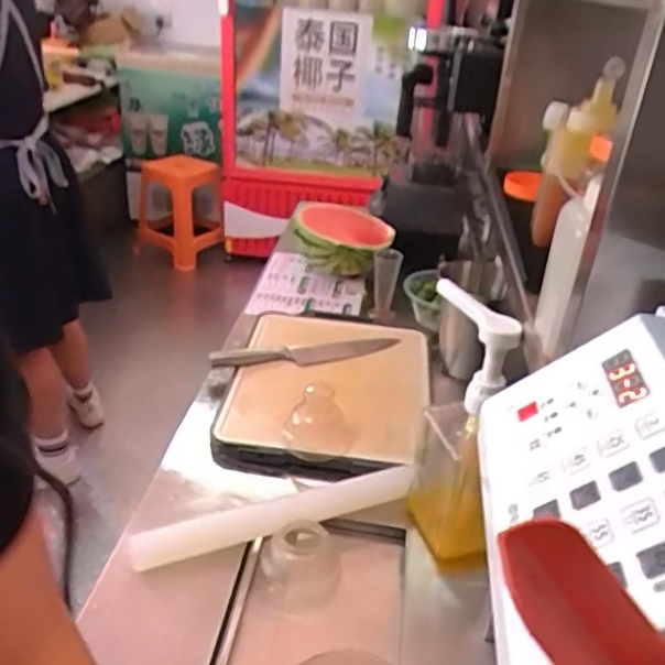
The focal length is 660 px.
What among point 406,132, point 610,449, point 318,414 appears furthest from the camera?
point 406,132

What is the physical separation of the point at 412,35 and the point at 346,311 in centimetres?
49.7

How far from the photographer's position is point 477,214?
153.9 cm

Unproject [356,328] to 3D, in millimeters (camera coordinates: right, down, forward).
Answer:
(41, -7, 1131)

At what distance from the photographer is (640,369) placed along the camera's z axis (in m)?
0.383

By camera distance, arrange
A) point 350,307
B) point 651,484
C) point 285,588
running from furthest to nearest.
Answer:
point 350,307 → point 285,588 → point 651,484

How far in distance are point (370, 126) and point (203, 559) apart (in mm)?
2371

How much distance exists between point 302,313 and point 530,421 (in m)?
0.796

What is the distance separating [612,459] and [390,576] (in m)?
0.464

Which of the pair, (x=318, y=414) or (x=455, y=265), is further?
(x=455, y=265)

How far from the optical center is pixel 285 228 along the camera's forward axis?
2.736 m

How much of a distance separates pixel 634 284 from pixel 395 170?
41.64 inches

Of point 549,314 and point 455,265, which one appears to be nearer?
point 549,314

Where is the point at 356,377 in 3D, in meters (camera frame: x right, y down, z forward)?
(0.036, 0.069, 1.016)

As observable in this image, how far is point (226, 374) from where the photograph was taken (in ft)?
3.321

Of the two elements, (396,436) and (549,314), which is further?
(396,436)

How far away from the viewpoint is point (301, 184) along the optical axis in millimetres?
2813

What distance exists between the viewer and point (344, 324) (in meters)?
1.150

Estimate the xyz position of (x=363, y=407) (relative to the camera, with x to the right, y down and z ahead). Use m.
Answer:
(0.046, 0.111, 0.973)

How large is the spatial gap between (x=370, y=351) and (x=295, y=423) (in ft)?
0.830

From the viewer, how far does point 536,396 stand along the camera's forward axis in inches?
16.98

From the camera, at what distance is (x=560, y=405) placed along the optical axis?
41.0 centimetres

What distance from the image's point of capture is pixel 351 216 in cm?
134.1
